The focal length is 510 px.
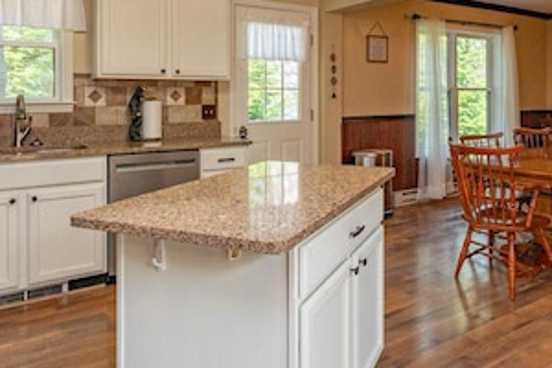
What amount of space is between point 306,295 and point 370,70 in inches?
160

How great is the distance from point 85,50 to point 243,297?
9.32 feet

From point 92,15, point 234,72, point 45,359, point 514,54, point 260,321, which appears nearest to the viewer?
point 260,321

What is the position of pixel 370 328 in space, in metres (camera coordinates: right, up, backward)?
(0.40, -0.58, -2.20)

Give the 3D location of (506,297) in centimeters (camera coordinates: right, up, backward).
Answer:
(137, -65, -305)

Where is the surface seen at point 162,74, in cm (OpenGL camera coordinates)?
(-83, 82, -375)

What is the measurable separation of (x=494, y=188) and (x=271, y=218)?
2.19m

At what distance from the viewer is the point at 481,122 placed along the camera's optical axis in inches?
244

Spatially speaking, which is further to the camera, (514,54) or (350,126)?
(514,54)

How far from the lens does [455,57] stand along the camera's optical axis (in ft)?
19.2

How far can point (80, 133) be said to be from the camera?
12.3 feet

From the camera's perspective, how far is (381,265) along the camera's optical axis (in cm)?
232

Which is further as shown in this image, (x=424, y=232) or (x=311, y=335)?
(x=424, y=232)

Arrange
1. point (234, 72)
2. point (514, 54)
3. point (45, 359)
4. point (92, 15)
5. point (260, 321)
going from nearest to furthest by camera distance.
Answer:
1. point (260, 321)
2. point (45, 359)
3. point (92, 15)
4. point (234, 72)
5. point (514, 54)

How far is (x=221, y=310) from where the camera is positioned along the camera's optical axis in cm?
155

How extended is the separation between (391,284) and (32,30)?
294 centimetres

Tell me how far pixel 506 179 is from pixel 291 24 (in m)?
2.38

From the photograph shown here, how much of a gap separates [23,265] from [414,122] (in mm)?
3978

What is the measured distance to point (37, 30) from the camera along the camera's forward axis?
353 cm

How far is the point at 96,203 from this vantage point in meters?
3.33

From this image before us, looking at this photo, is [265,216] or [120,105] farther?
[120,105]

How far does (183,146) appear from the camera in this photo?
3.55 meters

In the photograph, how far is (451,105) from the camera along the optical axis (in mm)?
5888
